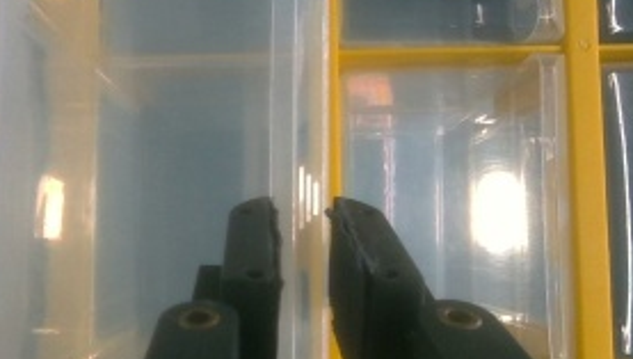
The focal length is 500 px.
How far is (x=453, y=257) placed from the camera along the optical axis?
0.656 ft

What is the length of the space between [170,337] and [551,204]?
164mm

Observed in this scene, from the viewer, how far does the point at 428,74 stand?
204 millimetres

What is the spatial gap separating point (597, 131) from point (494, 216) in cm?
4.6

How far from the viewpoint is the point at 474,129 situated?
0.205m

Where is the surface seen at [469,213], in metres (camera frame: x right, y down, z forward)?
(0.059, 0.014, 0.203)

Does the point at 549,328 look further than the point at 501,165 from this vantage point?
No

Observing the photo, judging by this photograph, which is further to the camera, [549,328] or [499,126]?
[499,126]

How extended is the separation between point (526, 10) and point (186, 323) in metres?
0.185

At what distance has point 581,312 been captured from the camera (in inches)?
7.32

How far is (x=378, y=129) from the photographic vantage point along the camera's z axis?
20.2 centimetres

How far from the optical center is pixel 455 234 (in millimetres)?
201

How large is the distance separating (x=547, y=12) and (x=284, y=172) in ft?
0.485

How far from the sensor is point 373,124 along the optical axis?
20.2cm

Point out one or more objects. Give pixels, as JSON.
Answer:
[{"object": "clear lip", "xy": [302, 99]}]

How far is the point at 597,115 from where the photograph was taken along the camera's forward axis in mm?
195

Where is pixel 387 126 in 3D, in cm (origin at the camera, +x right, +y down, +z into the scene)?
(2.7, -2.1, 20.2)
